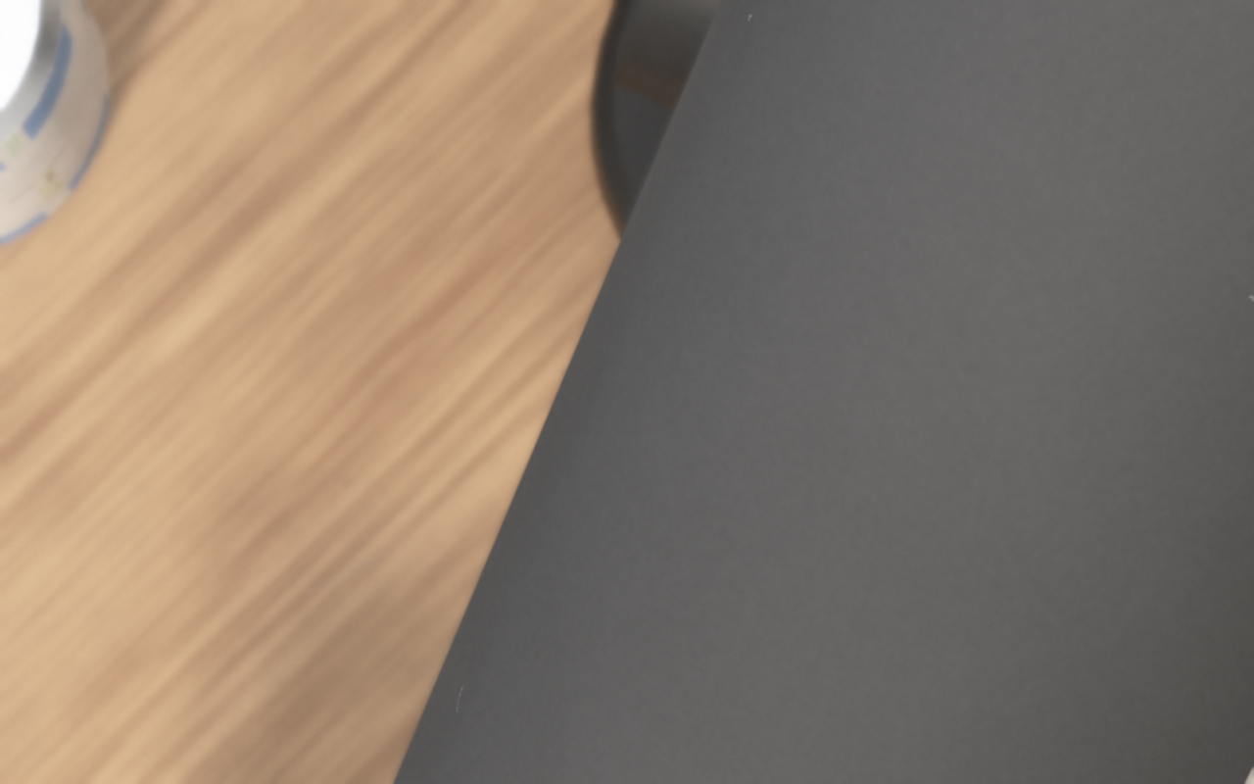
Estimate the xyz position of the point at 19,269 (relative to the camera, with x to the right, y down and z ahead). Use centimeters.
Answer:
(-13.3, -2.7, 83.1)

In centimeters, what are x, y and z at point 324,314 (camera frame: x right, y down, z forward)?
(-6.6, -1.7, 83.3)

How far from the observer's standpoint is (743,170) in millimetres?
292

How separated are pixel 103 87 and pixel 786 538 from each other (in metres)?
0.549

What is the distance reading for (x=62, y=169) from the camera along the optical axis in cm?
79.9

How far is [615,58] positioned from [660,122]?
1.7 centimetres

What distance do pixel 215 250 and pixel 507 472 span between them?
3.18 inches

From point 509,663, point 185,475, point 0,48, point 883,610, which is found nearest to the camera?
point 883,610

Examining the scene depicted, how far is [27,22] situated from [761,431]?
460 mm

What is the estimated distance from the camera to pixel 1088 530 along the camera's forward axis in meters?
0.283

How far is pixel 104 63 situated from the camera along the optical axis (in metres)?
0.822

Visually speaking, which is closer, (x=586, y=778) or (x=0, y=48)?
(x=586, y=778)

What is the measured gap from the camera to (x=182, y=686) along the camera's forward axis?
0.826 metres

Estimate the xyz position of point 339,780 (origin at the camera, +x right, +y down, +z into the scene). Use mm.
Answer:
(-63, 85, 826)

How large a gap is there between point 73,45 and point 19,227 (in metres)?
0.073

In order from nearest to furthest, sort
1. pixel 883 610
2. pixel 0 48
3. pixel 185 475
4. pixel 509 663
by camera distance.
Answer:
pixel 883 610
pixel 509 663
pixel 0 48
pixel 185 475

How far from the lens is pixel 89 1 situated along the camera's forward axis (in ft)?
2.743

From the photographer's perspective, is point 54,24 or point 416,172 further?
point 416,172

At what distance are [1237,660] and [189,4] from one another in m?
0.571

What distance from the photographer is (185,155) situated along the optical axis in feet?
2.738

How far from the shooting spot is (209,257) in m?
0.833

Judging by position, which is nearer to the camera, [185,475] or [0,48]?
[0,48]

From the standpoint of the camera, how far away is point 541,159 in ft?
2.750
